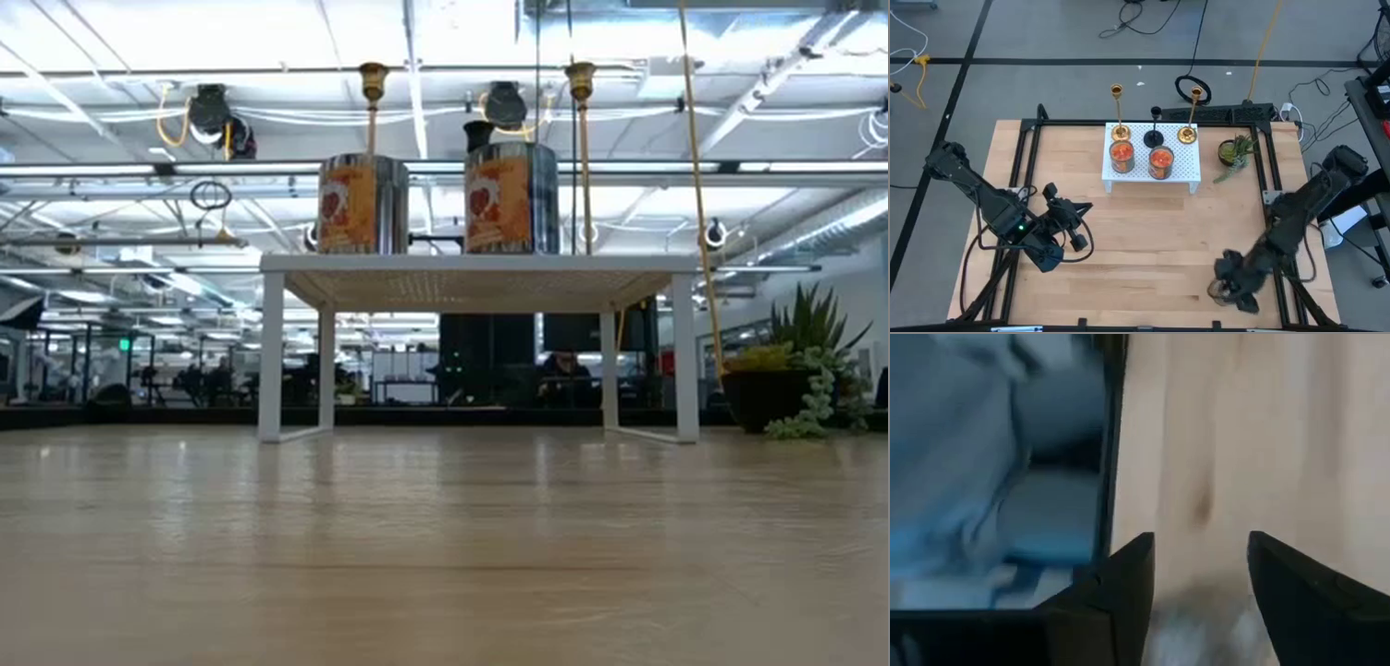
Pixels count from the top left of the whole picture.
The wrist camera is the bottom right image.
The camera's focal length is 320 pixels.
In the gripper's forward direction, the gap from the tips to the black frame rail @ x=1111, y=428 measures 21 centimetres.
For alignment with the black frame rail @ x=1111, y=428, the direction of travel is left.
